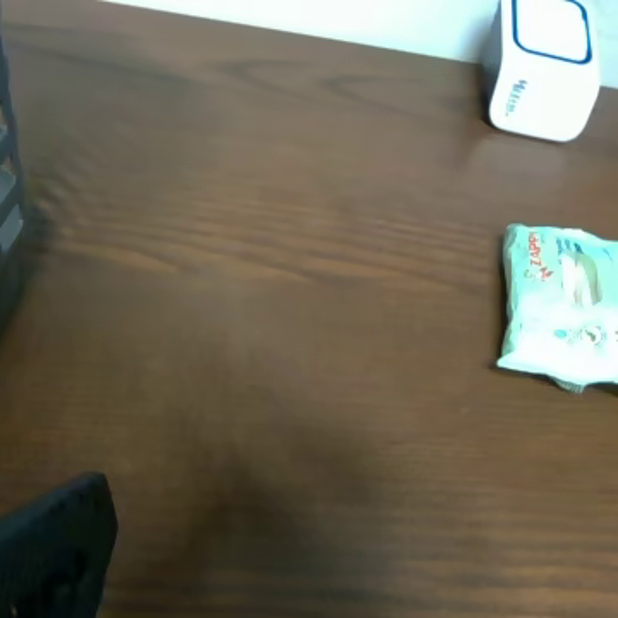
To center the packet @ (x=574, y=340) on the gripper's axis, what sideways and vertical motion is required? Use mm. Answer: right 102 mm, down 71 mm
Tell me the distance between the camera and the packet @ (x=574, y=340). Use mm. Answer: about 292 mm
